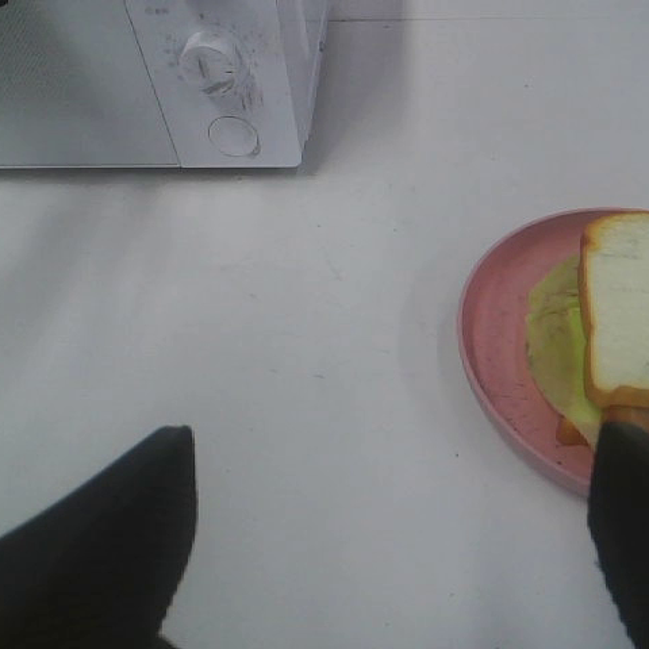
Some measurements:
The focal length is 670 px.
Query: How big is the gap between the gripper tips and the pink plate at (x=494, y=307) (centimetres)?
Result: The pink plate at (x=494, y=307) is 32.9 cm away.
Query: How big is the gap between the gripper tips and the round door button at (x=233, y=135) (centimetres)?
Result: The round door button at (x=233, y=135) is 41.9 cm away.
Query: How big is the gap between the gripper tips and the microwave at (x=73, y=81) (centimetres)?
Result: The microwave at (x=73, y=81) is 44.4 cm away.
